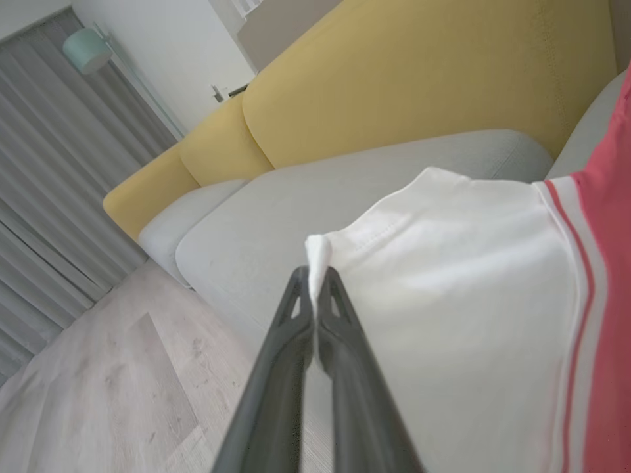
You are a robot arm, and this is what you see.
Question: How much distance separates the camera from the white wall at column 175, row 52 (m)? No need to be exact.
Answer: About 2.0m

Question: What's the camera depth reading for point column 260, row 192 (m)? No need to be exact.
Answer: About 1.0m

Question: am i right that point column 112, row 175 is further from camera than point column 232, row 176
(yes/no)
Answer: Yes

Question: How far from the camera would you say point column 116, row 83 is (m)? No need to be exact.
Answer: About 2.8m

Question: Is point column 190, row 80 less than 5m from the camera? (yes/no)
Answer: Yes

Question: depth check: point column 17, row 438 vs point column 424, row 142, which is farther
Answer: Point column 17, row 438

